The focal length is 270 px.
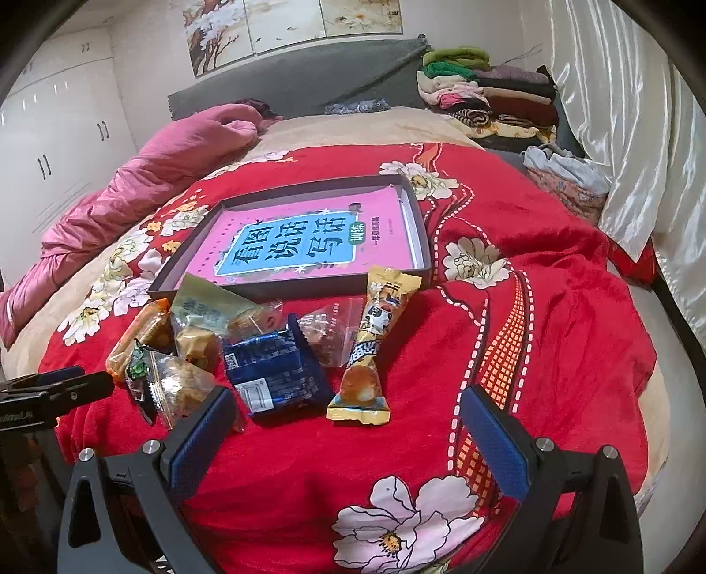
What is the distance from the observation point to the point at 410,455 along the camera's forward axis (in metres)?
0.144

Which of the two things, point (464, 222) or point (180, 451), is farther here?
point (464, 222)

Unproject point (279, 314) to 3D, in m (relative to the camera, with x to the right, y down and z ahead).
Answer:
(-0.059, 0.004, 0.220)

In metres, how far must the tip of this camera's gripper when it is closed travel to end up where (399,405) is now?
0.055

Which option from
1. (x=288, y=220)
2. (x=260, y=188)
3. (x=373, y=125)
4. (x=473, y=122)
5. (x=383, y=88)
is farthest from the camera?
(x=383, y=88)

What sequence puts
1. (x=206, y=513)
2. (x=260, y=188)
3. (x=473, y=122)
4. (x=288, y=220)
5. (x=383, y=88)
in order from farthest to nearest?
(x=383, y=88)
(x=473, y=122)
(x=260, y=188)
(x=288, y=220)
(x=206, y=513)

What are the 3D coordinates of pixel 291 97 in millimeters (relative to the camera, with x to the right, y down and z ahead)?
(-436, -1578, 1535)

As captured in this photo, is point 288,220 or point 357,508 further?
point 288,220

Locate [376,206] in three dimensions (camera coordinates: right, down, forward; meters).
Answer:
(0.036, -0.136, 0.343)

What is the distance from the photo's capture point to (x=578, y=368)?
16.0cm

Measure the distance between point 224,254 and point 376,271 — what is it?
223 mm

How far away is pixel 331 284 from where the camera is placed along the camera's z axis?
0.716 feet

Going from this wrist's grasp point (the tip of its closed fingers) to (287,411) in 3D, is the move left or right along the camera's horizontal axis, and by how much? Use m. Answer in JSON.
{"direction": "left", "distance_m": 0.045}

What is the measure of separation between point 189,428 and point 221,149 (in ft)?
3.251

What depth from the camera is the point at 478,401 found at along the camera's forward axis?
0.096 m

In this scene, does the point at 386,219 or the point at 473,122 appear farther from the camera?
the point at 473,122

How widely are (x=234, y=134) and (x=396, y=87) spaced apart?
139.9 centimetres

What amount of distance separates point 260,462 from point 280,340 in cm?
8.5

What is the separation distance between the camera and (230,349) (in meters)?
0.171

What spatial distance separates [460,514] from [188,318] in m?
0.262

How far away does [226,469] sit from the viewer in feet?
0.487

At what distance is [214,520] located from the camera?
0.417 ft

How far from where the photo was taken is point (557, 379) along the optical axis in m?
0.159

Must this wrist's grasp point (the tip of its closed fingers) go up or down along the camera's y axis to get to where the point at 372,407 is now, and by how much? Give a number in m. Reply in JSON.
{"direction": "down", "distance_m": 0.026}

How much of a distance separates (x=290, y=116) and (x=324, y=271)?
79.18 inches

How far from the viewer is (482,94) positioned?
42.82 inches

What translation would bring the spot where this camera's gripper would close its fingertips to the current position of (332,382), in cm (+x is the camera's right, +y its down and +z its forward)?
(-1.3, 1.5, 5.8)
